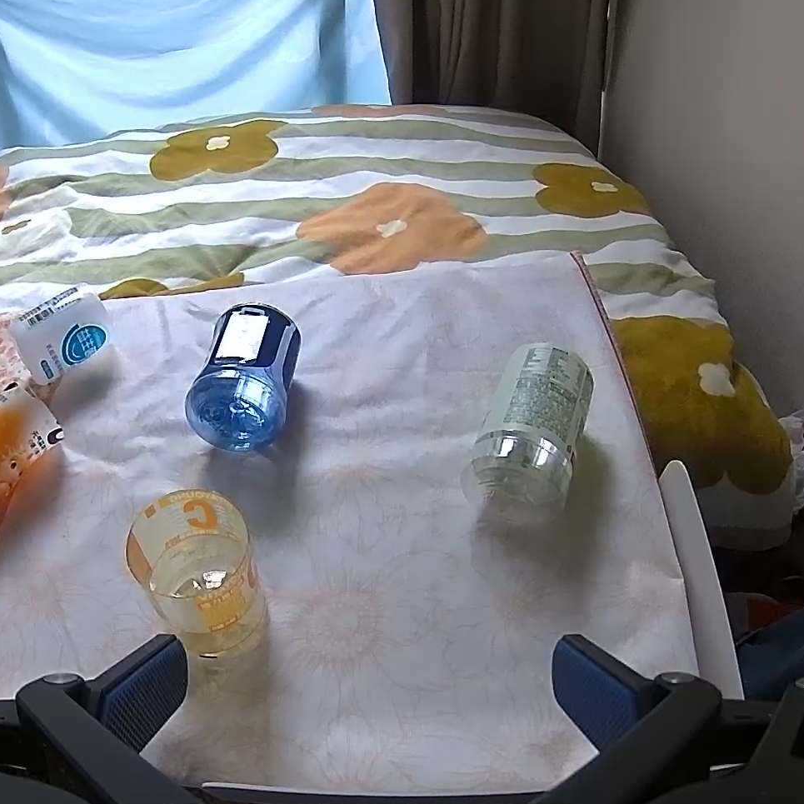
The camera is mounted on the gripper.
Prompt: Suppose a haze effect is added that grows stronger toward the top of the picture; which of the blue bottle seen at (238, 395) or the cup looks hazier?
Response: the blue bottle

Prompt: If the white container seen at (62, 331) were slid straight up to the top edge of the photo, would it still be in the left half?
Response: yes

